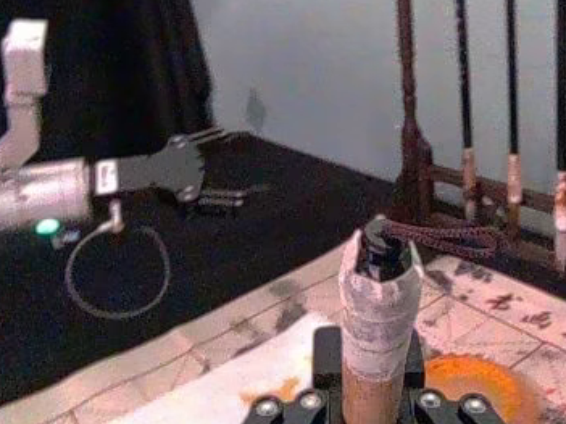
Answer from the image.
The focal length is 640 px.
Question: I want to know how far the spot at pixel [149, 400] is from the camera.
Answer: roughly 50.2 centimeters

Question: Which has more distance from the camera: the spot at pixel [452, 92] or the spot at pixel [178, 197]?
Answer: the spot at pixel [452, 92]

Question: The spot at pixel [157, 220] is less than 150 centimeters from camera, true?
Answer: yes

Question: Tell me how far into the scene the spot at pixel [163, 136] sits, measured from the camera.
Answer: roughly 115.4 centimeters

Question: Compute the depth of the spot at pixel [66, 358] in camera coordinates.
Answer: roughly 57.3 centimeters

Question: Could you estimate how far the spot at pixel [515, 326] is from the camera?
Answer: roughly 49.9 centimeters

